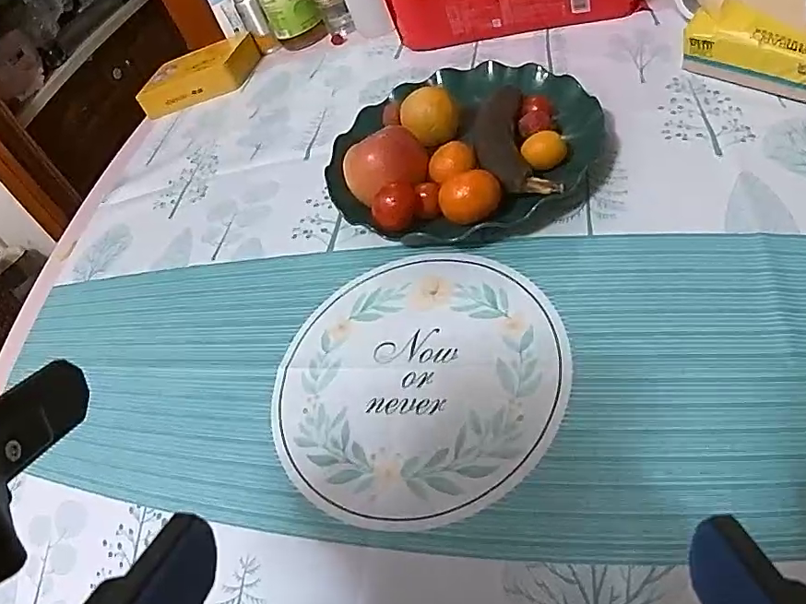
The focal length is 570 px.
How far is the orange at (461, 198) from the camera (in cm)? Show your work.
Real size ≈ 4.6 cm
Endpoints: (440, 206), (500, 186)
Size in the image = sqrt((500 - 440)^2 + (206 - 186)^2) = 63 px
Distance from the camera = focal length * real size / size in the image = 570 * 4.6 / 63 = 41.6 cm
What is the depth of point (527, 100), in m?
0.457
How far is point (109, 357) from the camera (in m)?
0.458
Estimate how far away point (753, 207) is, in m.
0.372
